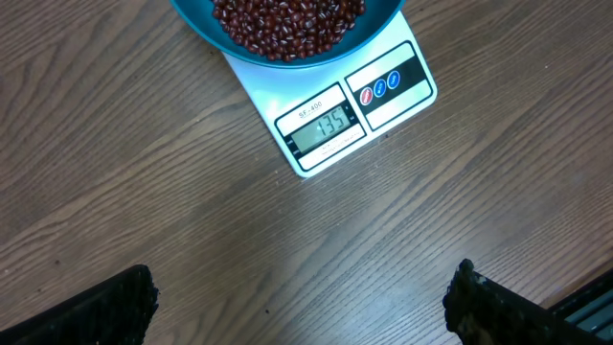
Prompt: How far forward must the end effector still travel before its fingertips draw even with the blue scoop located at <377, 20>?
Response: 16.8 cm

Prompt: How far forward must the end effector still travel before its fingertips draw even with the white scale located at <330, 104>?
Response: 20.8 cm

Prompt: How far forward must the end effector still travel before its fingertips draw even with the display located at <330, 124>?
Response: 20.5 cm

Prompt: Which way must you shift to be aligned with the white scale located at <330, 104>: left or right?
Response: right

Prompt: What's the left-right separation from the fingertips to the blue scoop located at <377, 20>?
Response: 4.9 cm to the right

